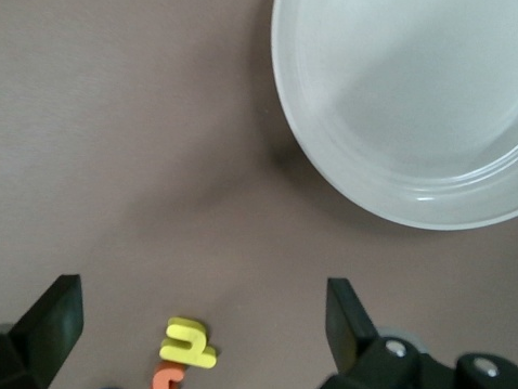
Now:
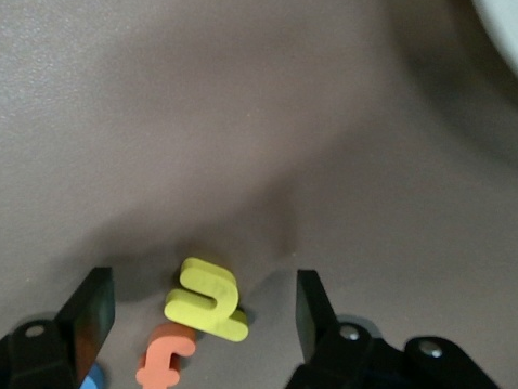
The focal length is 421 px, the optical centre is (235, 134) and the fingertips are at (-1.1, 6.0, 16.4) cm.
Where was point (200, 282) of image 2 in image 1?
[179, 332]
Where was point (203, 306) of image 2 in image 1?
[183, 347]
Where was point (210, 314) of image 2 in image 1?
[189, 352]
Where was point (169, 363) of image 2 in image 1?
[168, 386]
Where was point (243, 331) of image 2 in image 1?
[212, 360]
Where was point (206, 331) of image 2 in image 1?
[188, 363]
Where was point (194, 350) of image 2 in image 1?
[183, 377]
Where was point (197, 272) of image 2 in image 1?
[177, 326]
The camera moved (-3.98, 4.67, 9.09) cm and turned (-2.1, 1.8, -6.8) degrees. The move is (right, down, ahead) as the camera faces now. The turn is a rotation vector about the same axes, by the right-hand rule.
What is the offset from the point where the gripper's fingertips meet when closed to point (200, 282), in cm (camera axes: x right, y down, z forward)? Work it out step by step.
Match in image 1: (179, 332)
Lens distortion: small
Corrected for the turn = (179, 332) rotated by (2.1, -1.8, 6.8) degrees = (145, 306)
Disparity in x = 145 - 200 = -55 px
Pixels from centre = 145 - 235 = -90 px
Depth = (focal length · move right - pixels from centre · move ahead) / disparity = (421 · (-3.98) - (-90) · 9.09) / (-55) = (-1675.58 - (-818.1)) / (-55) = -857.48 / (-55) = 15.6 cm
Right of the camera = (x - centre x) · depth / focal length = (200 - 235) · 15.6 / 421 = -1.3 cm
Down from the camera = (y - centre y) · depth / focal length = (282 - 134) · 15.6 / 421 = 5.5 cm
Offset = (right, down, depth) - fingertips = (-1.3, 5.5, 15.6) - (-1.1, 6.0, 16.4) = (-0.2, -0.5, -0.8) cm
Would the fingertips close on that exact spot? yes
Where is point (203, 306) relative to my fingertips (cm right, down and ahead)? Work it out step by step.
Match in image 1: (183, 347)
Lens distortion: small
Corrected for the turn = (183, 347) rotated by (2.1, -1.8, 6.8) degrees = (147, 321)
Disparity in x = 147 - 203 = -56 px
Pixels from centre = 147 - 235 = -88 px
Depth = (focal length · move right - pixels from centre · move ahead) / disparity = (421 · (-3.98) - (-88) · 9.09) / (-56) = (-1675.58 - (-799.92)) / (-56) = -875.66 / (-56) = 15.6 cm
Right of the camera = (x - centre x) · depth / focal length = (203 - 235) · 15.6 / 421 = -1.2 cm
Down from the camera = (y - centre y) · depth / focal length = (306 - 134) · 15.6 / 421 = 6.4 cm
Offset = (right, down, depth) - fingertips = (-1.2, 6.4, 15.6) - (-1.1, 6.0, 16.4) = (-0.1, 0.4, -0.8) cm
Would the fingertips close on that exact spot? yes
